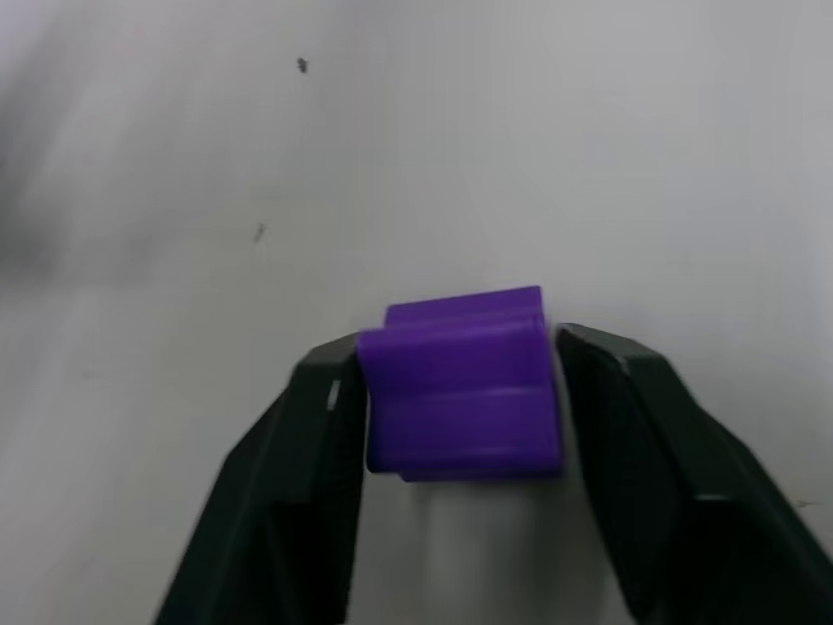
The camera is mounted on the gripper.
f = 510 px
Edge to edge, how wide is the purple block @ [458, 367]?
roughly 1.2 inches
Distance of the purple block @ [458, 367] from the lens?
roughly 3.3 inches
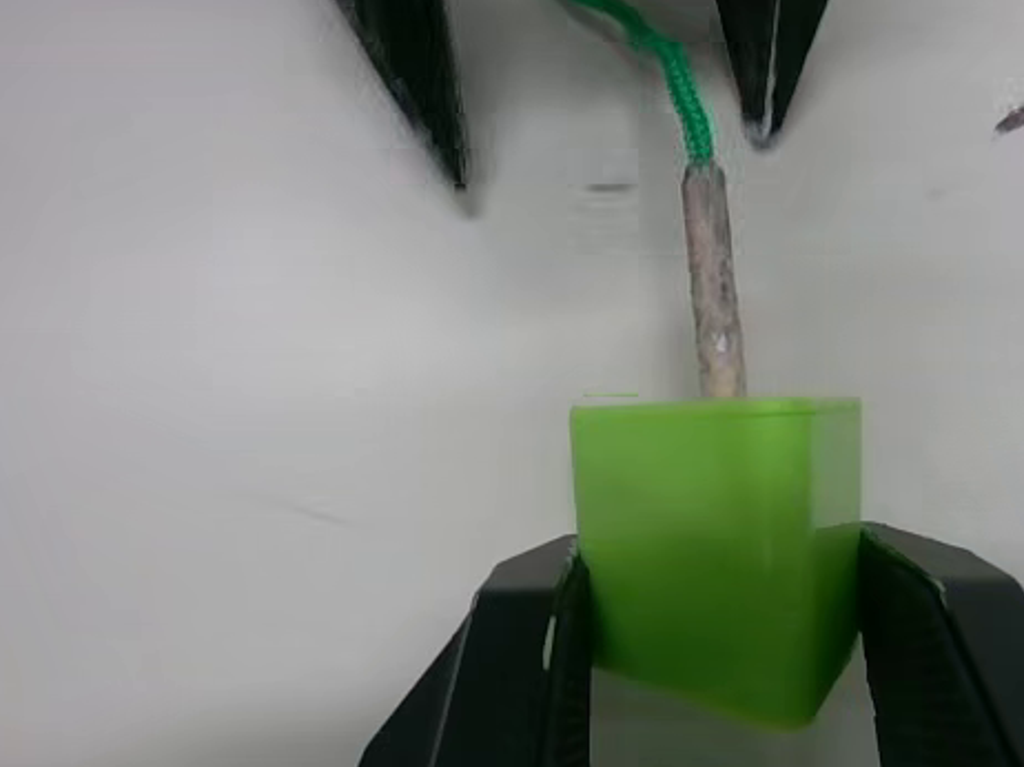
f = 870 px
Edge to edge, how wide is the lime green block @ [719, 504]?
roughly 1.1 inches
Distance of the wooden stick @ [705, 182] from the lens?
roughly 4.2 inches
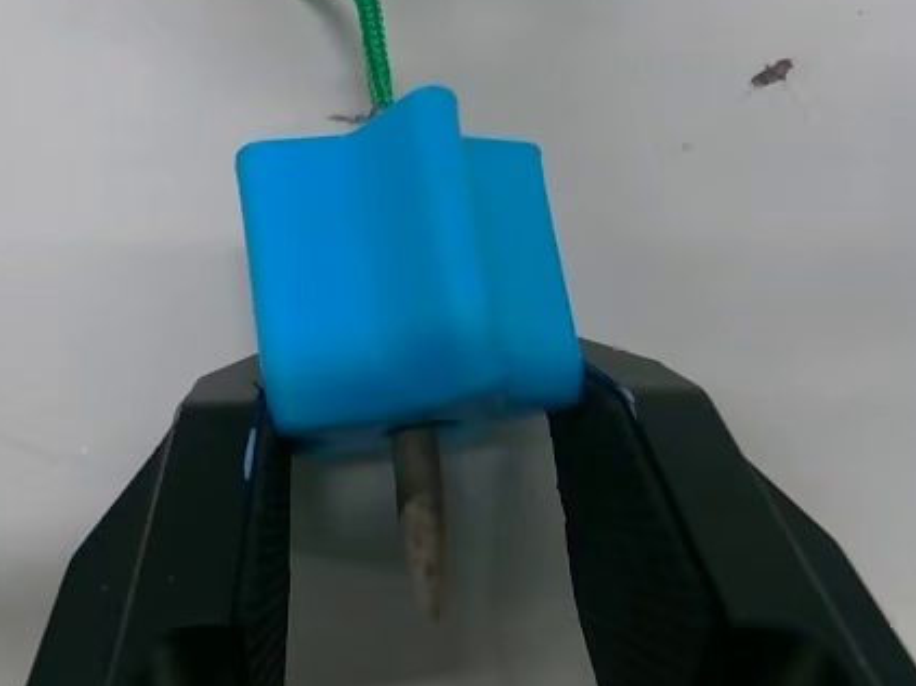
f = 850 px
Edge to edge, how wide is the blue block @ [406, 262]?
roughly 1.2 inches
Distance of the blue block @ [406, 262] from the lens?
roughly 3.0 inches
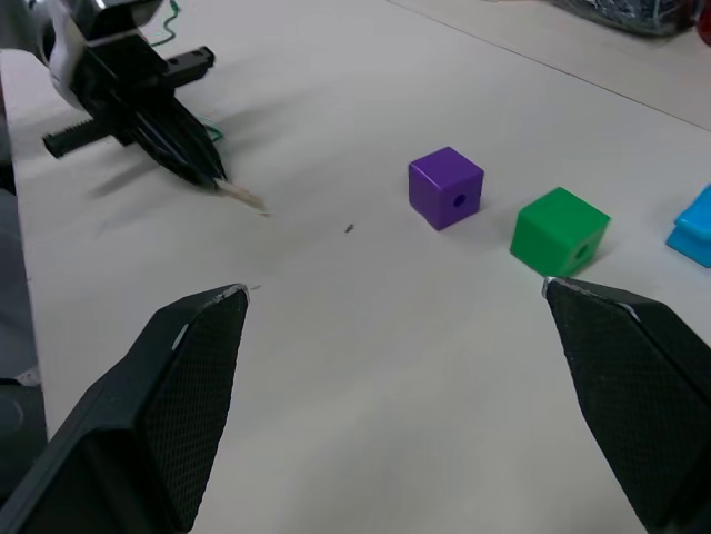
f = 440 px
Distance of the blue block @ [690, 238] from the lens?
roughly 7.6 inches
